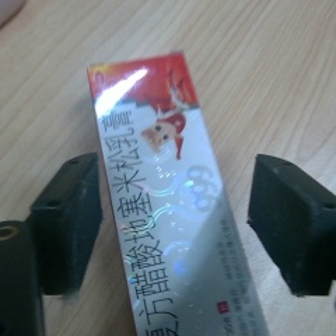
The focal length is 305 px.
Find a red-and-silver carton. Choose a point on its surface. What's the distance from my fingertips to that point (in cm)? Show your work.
Where the fingertips would meet: at (174, 188), depth ≈ 11.4 cm
Red-and-silver carton: at (167, 210), depth ≈ 10.2 cm
Forward = object depth − fingertip depth = 10.2 − 11.4 = -1.2 cm
Right of the fingertips ≈ -0.3 cm
Down from the fingertips ≈ 0.7 cm
Distance = √(forward² + right² + down²) = √((-1.2)² + (-0.3)² + 0.7²) = 1.4 cm
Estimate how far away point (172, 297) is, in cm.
9.4
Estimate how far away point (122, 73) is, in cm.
11.9
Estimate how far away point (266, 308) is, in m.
0.115
